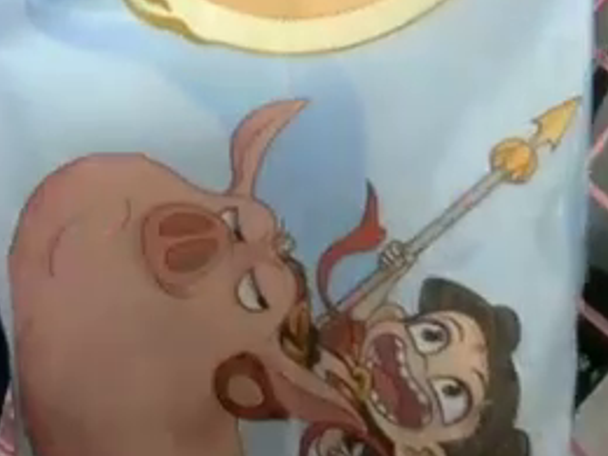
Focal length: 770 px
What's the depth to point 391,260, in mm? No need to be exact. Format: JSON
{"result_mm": 85}
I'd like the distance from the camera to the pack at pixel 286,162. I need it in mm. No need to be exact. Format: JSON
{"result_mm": 83}
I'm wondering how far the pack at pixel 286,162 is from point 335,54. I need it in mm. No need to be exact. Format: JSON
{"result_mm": 12}
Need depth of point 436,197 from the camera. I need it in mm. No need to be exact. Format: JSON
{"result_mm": 84}
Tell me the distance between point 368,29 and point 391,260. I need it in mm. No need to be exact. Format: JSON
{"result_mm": 25}
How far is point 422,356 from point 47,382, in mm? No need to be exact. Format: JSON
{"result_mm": 41}
